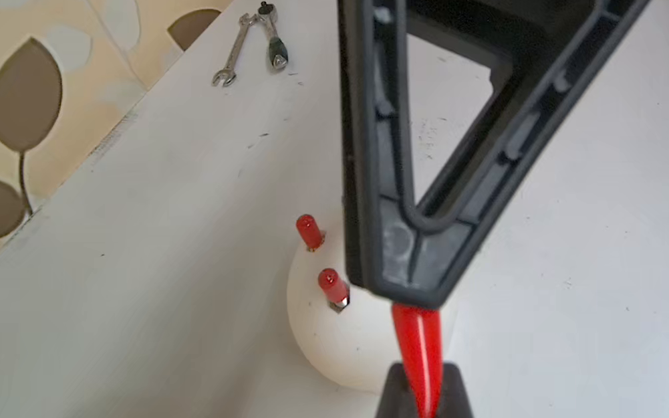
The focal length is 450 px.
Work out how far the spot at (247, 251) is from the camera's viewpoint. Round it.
46 centimeters
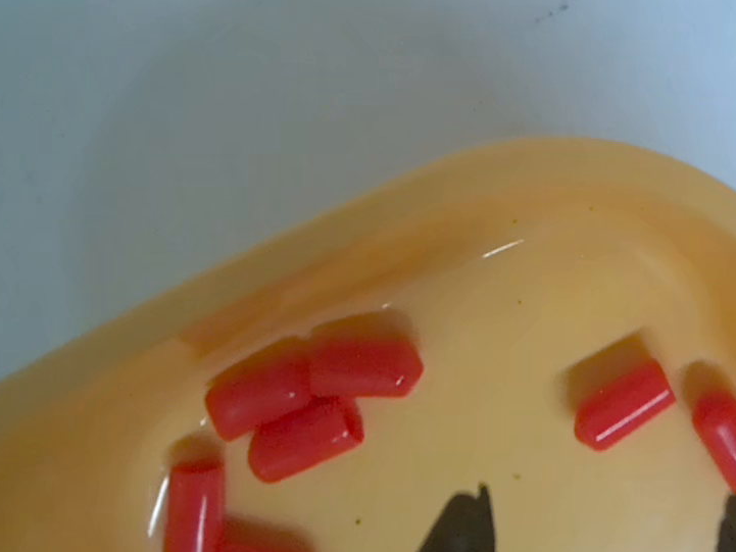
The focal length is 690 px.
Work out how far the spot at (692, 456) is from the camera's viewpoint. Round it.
15 centimeters
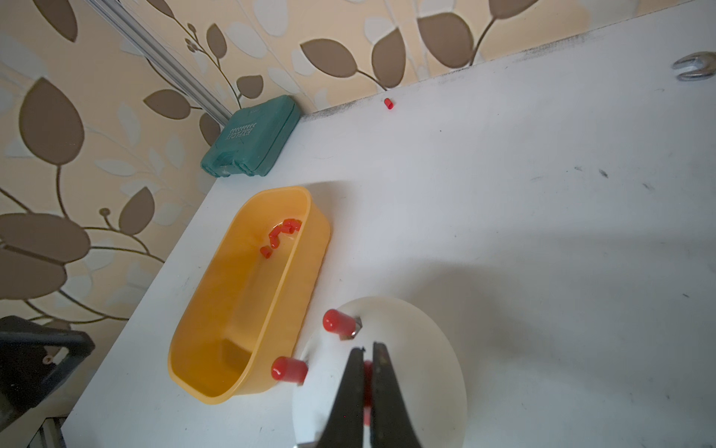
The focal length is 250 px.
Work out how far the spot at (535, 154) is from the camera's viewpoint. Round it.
28 centimeters
